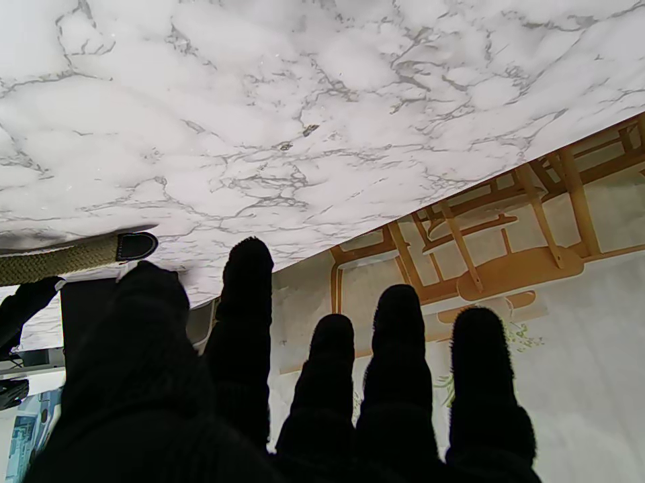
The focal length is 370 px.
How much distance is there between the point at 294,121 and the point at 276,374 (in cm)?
62.3

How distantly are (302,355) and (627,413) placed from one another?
50.7 centimetres

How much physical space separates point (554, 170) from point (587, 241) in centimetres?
12.3

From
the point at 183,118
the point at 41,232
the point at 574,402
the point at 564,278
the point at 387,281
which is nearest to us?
the point at 183,118

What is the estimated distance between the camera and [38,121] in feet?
0.642

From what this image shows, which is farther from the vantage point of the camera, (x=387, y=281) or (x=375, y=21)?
(x=387, y=281)

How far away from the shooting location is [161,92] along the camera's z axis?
0.655 feet

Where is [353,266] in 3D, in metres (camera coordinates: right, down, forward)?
(0.061, 0.051, 0.727)

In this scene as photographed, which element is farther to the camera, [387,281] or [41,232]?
[387,281]

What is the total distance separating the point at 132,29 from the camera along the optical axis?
0.161 metres

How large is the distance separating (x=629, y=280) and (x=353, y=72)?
0.538m

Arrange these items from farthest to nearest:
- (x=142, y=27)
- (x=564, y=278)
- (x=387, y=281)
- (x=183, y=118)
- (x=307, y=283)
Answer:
1. (x=307, y=283)
2. (x=387, y=281)
3. (x=564, y=278)
4. (x=183, y=118)
5. (x=142, y=27)

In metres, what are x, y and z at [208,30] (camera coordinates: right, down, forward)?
(-0.053, -0.098, 0.172)

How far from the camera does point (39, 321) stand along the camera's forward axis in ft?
1.953

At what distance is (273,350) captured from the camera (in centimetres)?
77.5

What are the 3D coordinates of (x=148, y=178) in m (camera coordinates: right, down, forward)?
(-0.132, -0.048, 0.275)

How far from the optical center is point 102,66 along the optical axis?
0.175 metres

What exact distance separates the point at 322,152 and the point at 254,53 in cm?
12.1

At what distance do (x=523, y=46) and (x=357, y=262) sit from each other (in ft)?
1.692

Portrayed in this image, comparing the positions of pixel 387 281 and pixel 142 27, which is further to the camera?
pixel 387 281

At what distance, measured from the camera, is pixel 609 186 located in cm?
57.0

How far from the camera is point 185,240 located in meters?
0.414

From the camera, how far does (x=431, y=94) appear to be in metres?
0.264
